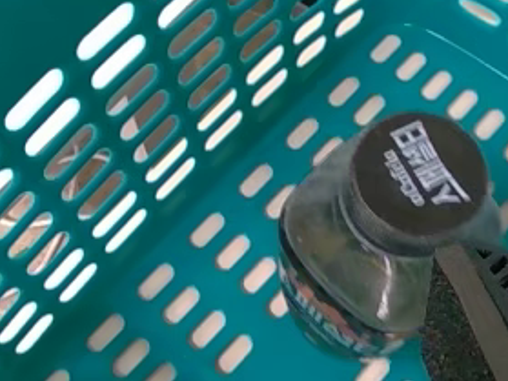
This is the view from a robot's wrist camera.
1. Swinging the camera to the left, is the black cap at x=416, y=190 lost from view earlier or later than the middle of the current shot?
earlier
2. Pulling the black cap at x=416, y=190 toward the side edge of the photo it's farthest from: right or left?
left
